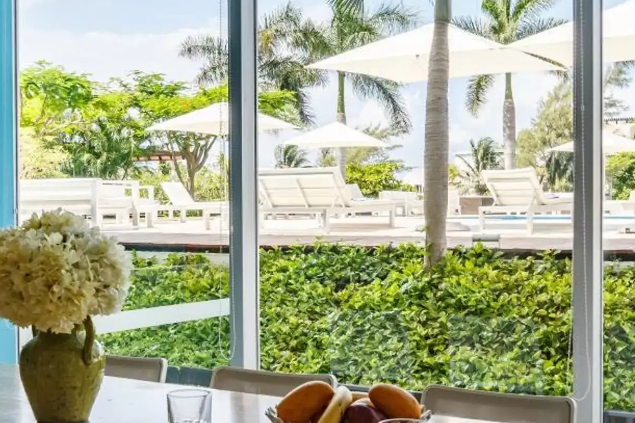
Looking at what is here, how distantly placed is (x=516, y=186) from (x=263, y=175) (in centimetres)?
105

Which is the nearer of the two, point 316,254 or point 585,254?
point 585,254

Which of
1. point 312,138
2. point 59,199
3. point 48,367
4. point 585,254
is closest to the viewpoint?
point 48,367

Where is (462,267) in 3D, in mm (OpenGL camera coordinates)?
(494, -193, -3396)

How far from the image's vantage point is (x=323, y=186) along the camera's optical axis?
12.2ft

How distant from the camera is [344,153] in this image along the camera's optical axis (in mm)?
3641

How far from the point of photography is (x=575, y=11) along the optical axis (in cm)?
315

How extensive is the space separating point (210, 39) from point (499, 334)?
1669 mm

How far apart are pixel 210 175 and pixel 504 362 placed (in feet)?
4.65

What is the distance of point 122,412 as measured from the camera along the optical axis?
240cm

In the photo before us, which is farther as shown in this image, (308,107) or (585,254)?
(308,107)

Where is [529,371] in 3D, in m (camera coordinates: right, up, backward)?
(0.70, -0.53, -3.27)

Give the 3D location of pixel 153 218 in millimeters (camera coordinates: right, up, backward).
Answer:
(-691, -31, -4191)

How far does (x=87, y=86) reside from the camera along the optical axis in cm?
440

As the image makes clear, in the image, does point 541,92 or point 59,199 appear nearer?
point 541,92

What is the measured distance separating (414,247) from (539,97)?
2.21ft

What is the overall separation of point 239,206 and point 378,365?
846 mm

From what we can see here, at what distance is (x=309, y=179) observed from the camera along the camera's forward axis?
3.75 metres

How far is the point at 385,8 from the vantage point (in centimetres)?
354

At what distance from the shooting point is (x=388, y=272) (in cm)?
355

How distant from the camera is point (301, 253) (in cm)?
378

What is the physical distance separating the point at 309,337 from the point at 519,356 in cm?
84

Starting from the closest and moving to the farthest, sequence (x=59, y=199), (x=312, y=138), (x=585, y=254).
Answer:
(x=585, y=254) → (x=312, y=138) → (x=59, y=199)
